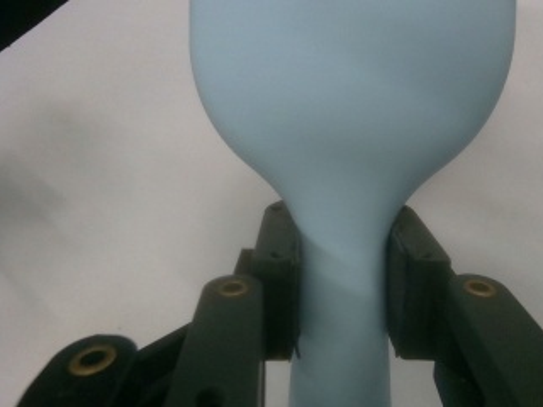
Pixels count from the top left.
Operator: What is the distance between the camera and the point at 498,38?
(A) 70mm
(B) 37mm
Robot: (A) 70mm
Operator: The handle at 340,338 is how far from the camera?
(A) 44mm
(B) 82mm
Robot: (B) 82mm
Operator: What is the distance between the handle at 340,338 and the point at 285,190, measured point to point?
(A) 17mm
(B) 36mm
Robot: (B) 36mm
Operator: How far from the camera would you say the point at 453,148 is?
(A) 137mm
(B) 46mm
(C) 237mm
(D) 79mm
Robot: (D) 79mm
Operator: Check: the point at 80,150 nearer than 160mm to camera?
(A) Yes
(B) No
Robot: (B) No
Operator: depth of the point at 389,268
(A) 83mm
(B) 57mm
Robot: (A) 83mm
